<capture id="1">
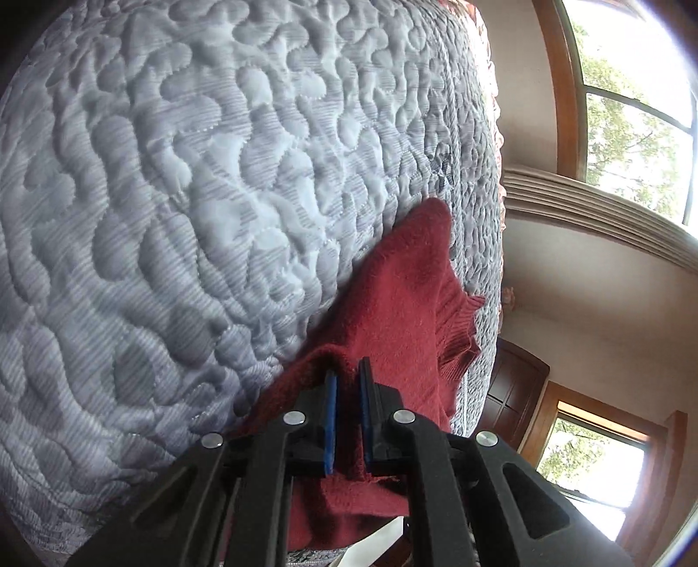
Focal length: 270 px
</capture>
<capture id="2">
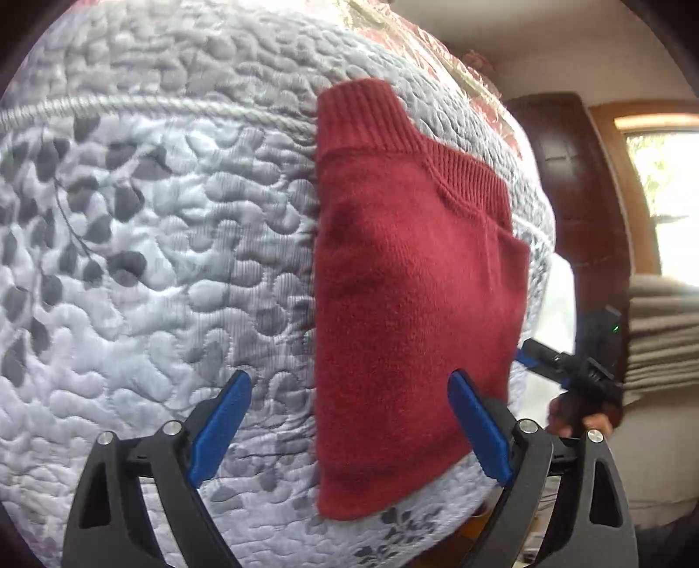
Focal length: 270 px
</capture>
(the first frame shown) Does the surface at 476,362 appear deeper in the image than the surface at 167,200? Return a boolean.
True

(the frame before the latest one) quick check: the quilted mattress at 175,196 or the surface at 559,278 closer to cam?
quilted mattress at 175,196

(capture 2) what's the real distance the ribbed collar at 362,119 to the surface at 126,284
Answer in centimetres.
17.3

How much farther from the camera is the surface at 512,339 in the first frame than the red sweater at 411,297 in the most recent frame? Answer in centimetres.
166.9

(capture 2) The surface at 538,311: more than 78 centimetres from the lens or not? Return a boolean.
False

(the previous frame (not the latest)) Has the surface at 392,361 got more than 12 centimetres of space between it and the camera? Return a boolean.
True

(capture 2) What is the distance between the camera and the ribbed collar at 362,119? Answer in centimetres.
14.5

